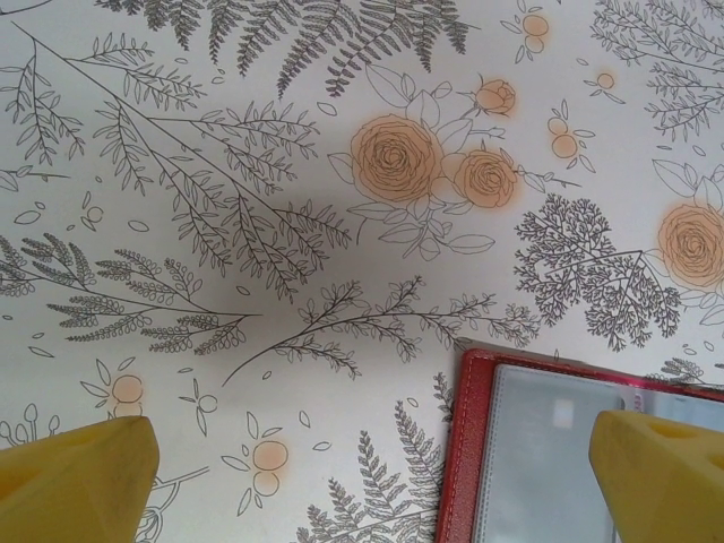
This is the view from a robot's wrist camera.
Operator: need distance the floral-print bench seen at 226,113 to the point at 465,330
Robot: 134 mm.
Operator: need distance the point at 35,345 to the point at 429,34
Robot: 206 mm.
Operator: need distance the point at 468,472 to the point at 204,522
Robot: 101 mm.
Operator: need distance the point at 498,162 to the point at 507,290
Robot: 57 mm.
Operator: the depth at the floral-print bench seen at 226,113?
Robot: 181 mm.
